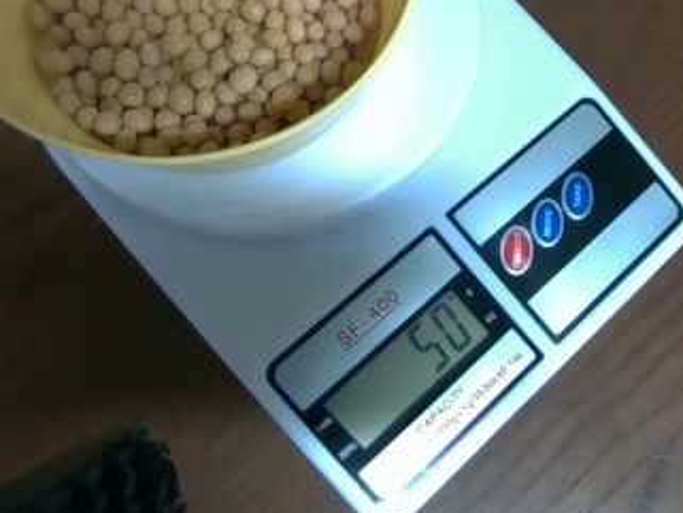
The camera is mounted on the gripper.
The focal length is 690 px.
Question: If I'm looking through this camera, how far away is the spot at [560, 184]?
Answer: 22.4 cm

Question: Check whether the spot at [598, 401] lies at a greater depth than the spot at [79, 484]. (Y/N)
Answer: Y

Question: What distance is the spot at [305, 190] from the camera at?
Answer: 20.9 cm

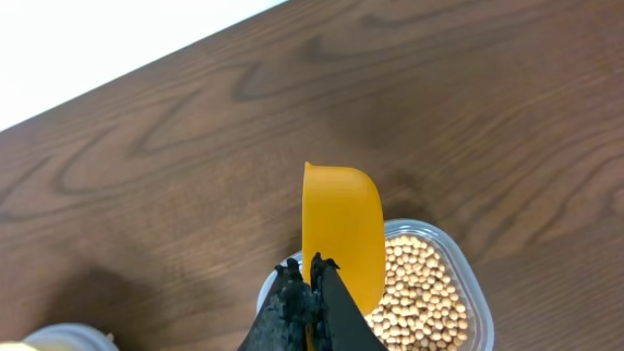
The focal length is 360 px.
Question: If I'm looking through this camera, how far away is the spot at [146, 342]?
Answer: 34.4 cm

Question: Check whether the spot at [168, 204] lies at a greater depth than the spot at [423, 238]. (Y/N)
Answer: Y

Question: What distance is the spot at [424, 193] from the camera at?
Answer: 34.9 cm

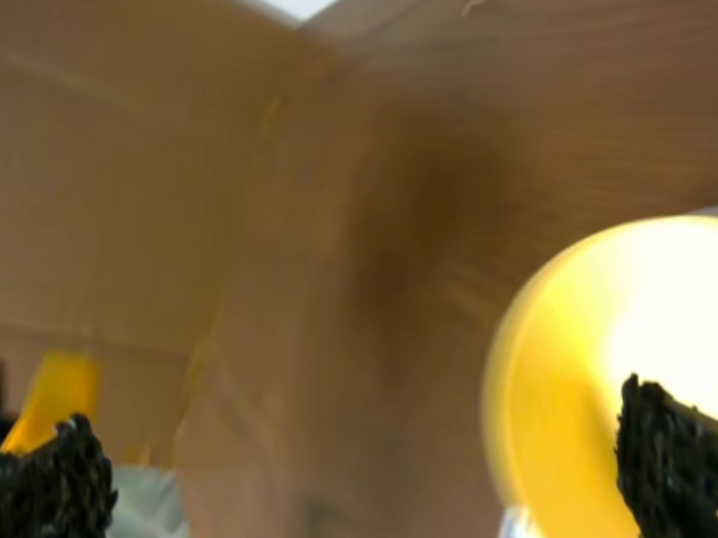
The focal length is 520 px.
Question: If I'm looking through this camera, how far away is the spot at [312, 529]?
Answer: 45.2 cm

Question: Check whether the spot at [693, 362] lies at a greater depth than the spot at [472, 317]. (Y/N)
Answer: N

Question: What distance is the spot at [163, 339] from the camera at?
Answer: 86.8 cm

